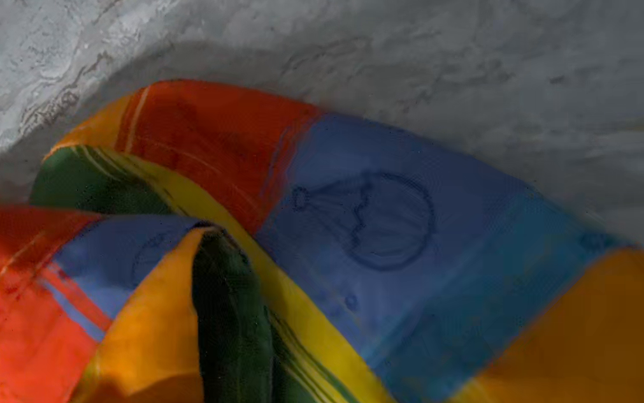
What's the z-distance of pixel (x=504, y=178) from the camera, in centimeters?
11.1
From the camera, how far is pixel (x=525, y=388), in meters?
0.102
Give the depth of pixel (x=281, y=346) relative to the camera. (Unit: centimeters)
11.9
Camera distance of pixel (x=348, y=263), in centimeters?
11.5
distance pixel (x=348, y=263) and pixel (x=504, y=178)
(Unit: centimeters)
3.7
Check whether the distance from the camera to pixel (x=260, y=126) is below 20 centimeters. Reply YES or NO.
YES
